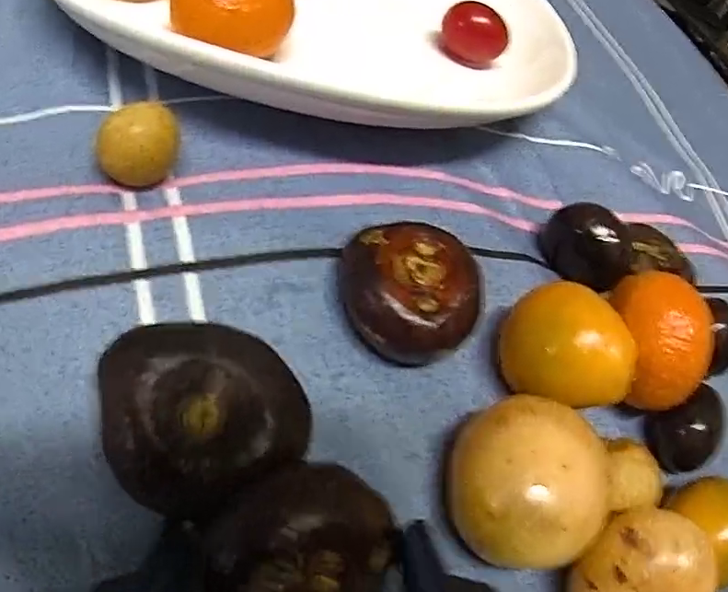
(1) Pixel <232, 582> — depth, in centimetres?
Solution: 9.3
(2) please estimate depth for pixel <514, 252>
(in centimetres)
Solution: 20.0
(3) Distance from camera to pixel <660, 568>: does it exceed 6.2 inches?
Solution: no
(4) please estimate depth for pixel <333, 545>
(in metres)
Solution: 0.099
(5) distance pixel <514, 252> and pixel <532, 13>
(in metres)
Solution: 0.161
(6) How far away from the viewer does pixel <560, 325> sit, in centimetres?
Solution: 14.9
